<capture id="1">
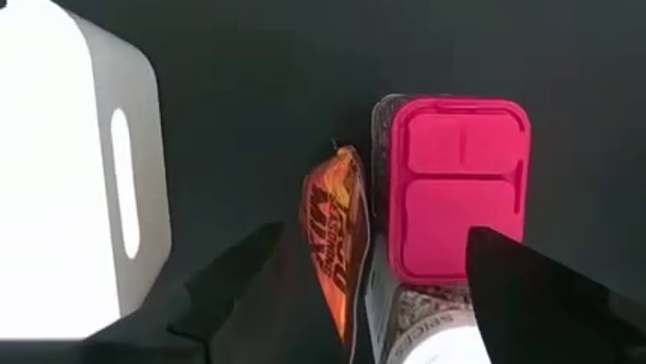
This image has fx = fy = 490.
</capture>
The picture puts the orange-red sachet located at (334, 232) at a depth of 17.7cm.
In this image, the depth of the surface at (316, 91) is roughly 24.2cm.
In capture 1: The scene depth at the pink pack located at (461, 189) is 16.6cm.
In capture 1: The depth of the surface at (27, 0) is 16.3cm.
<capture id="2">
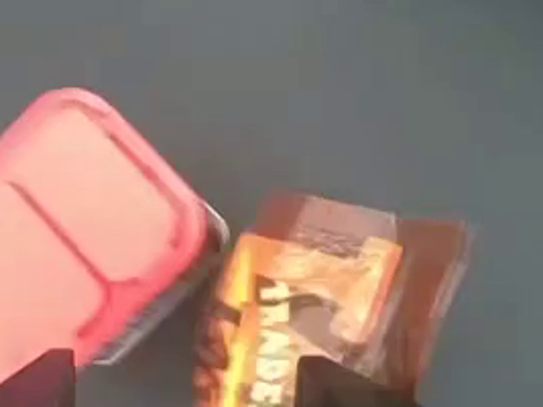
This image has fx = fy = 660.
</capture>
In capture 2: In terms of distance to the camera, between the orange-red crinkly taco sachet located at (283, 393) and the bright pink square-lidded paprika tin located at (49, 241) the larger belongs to the bright pink square-lidded paprika tin.
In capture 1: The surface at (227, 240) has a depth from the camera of 25.7cm.
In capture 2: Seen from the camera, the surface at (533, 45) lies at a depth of 22.7cm.
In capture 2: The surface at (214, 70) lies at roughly 22.7cm from the camera.
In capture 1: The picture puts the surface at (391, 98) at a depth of 22.9cm.
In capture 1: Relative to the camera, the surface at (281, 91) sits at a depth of 24.2cm.
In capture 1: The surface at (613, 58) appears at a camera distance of 23.7cm.
